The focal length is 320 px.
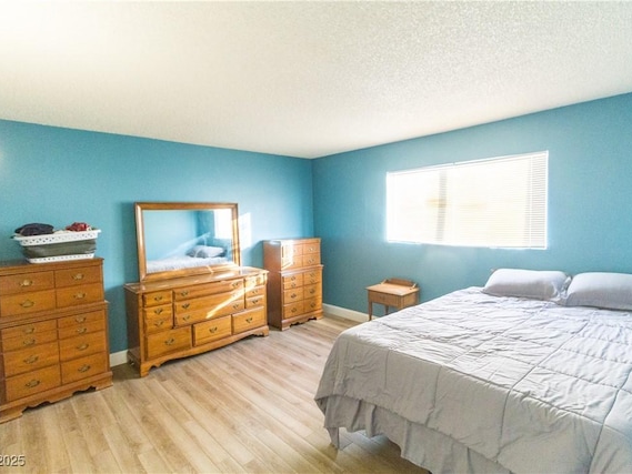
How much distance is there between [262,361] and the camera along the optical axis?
131 inches

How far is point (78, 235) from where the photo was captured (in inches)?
107

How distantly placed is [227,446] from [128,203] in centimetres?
259

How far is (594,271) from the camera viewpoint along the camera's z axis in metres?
2.71

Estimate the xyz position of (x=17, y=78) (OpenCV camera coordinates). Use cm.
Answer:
(-185, -98, 198)

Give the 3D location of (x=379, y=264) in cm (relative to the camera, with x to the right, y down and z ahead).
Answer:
(86, 38, 433)

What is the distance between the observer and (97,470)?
1898mm

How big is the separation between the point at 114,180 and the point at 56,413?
2.13 m

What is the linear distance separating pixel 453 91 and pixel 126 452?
11.0ft

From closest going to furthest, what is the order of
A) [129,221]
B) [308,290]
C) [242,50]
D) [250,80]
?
1. [242,50]
2. [250,80]
3. [129,221]
4. [308,290]

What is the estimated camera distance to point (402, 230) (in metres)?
4.13

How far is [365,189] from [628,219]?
2665mm

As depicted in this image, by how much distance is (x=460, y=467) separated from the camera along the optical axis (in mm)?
1485

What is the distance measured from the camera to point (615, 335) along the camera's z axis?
1.89 meters

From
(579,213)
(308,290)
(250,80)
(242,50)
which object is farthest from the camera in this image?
(308,290)

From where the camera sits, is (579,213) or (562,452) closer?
(562,452)

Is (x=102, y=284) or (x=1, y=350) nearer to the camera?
(x=1, y=350)

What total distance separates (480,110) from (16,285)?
405 cm

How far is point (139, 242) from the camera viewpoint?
342cm

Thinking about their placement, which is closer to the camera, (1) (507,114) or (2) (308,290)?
(1) (507,114)

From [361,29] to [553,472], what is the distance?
2.05 meters

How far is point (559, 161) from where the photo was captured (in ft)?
9.37

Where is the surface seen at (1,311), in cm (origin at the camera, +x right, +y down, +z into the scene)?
(-232, 55, 237)
